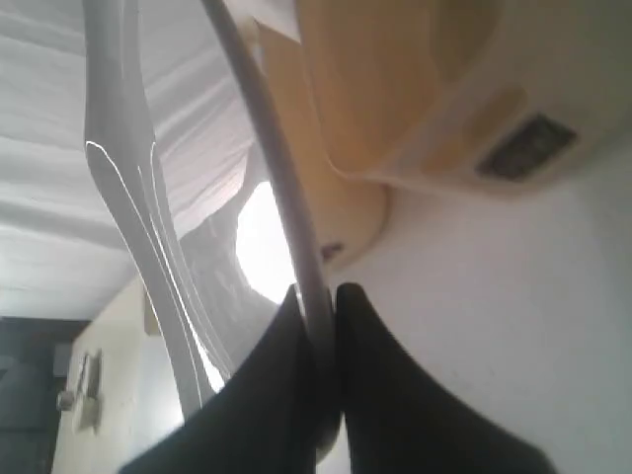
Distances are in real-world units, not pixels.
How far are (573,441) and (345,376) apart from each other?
1.008 feet

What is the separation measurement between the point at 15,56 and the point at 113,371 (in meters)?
1.020

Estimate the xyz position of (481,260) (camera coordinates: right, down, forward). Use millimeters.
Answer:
(141, 35, 414)

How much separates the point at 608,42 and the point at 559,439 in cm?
26.3

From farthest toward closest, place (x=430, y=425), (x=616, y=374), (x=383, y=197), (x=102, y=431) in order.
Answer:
(x=102, y=431)
(x=383, y=197)
(x=616, y=374)
(x=430, y=425)

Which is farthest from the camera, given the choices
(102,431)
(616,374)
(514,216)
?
(102,431)

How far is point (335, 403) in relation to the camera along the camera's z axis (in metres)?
0.078

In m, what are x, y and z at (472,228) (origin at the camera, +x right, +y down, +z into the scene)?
(0.139, 0.009, 0.431)

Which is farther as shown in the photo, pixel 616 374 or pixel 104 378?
pixel 104 378

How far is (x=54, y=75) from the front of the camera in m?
0.781

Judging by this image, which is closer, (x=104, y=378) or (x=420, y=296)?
(x=420, y=296)

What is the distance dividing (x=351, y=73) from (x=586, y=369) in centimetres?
27.7

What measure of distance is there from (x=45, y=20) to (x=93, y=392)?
132.2cm

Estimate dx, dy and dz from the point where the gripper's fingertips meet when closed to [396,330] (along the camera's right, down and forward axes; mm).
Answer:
(81, 79, 363)

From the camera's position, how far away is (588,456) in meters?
0.309

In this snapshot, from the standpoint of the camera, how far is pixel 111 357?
153.8cm

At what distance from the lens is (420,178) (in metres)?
0.352

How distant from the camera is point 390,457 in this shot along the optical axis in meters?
0.063

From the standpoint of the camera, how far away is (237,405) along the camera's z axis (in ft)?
0.245

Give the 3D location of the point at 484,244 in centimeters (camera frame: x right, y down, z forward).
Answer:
(14.4, 2.2, 41.6)

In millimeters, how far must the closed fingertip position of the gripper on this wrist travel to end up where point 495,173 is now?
280

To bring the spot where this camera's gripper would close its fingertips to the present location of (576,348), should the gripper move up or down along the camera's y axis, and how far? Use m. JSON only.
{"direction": "down", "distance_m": 0.055}

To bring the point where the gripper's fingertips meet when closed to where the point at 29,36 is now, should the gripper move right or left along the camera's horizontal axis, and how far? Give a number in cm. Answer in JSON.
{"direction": "left", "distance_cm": 41.9}

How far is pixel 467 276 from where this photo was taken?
423 millimetres

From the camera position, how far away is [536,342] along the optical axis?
356 millimetres

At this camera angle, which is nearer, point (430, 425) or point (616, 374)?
point (430, 425)

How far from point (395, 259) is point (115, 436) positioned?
3.636 feet
